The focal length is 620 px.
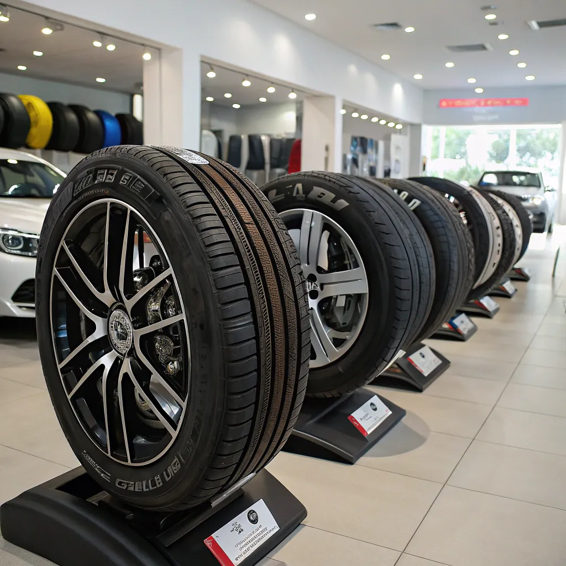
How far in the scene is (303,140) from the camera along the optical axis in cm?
1353

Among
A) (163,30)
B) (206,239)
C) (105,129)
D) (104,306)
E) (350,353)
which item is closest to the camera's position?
(206,239)

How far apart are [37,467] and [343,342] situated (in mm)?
1461

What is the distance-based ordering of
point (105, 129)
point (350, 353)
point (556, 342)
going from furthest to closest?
1. point (105, 129)
2. point (556, 342)
3. point (350, 353)

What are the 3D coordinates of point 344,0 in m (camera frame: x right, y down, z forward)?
(1.05, -4.84, 10.54)

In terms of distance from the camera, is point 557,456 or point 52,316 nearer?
point 52,316

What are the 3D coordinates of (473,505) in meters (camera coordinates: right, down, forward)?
(0.70, 0.81, 2.24)

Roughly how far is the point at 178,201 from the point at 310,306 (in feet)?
4.93

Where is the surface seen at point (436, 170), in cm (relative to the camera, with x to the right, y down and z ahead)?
(597, -438, 2398)

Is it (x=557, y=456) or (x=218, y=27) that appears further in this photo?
(x=218, y=27)

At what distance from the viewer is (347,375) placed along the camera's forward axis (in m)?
2.69

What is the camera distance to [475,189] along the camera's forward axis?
5.87 meters

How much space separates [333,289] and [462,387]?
4.53 ft

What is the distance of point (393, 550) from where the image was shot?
1.94 meters

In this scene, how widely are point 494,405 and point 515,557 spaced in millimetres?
1535

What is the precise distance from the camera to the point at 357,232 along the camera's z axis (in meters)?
2.63

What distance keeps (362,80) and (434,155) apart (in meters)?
9.37

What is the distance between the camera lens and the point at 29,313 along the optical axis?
4406mm

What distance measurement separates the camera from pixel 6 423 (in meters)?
2.96

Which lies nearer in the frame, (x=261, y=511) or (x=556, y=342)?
(x=261, y=511)

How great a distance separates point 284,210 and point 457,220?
1.26 metres

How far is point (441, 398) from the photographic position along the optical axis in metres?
3.48

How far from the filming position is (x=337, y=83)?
44.7 ft
